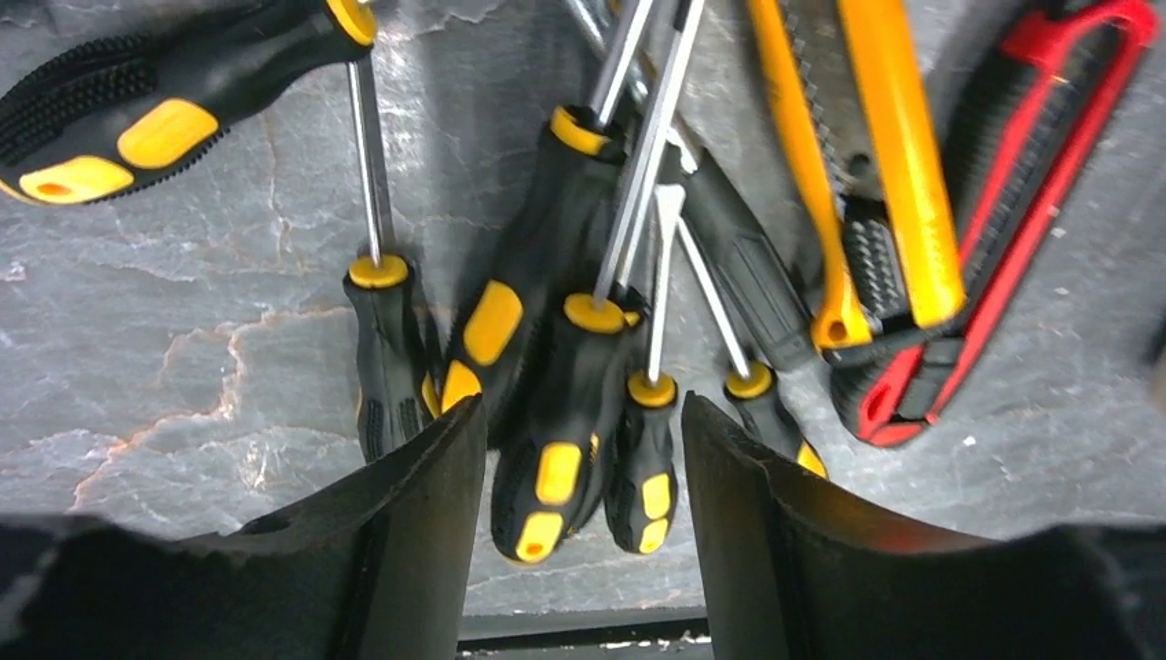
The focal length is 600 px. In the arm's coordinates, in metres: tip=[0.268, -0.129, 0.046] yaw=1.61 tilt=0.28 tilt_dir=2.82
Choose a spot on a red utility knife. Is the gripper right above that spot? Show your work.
Red utility knife: pixel (1051, 79)
Going straight down, the gripper lands at: (584, 405)
Gap right in the picture ≈ 0.107 m
Gap up in the picture ≈ 0.072 m
Picture right, in the arm's axes = (cos(yaw), sin(yaw)) = (cos(1.61), sin(1.61)) = (-0.039, 0.999)
Picture up, in the arm's axes = (-sin(yaw), cos(yaw)) = (-0.999, -0.039)
Move = gap right · picture right + gap up · picture up = 0.107 · (-0.039, 0.999) + 0.072 · (-0.999, -0.039) = (-0.076, 0.104) m
Goal = tip + move = (0.268, -0.129) + (-0.076, 0.104) = (0.192, -0.025) m
Length of the move = √((-0.076)² + 0.104²) = 0.129 m
Lined up (within 0.02 m)? 0.129 ≥ 0.02, so no
